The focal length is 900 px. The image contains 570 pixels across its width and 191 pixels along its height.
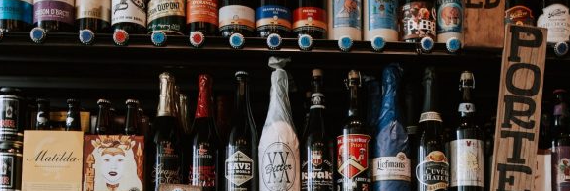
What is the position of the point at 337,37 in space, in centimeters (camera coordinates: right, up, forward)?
(13, 14, 220)

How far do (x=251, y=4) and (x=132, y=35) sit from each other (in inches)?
13.5

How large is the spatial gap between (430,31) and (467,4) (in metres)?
0.16

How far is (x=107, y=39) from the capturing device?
82.0 inches

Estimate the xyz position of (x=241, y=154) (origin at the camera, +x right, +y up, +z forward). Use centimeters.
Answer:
(-10, -14, 216)

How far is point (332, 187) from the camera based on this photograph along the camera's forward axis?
215cm

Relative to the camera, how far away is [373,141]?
2.22 m

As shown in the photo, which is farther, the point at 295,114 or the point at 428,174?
the point at 295,114

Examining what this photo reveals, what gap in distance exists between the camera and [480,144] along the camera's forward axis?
85.0 inches

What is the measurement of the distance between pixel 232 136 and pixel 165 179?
229 millimetres

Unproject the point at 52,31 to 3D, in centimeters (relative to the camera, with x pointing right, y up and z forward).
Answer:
(-55, 15, 216)

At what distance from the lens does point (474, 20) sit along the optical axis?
2.08 metres

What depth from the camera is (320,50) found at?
2116 mm

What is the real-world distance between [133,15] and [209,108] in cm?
30

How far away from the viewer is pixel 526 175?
1993 millimetres

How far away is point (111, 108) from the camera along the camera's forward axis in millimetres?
2311

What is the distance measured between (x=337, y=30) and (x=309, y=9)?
0.29 feet

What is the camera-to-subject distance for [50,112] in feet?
7.43

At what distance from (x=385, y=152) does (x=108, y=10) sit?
2.51 ft

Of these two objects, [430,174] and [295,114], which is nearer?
[430,174]
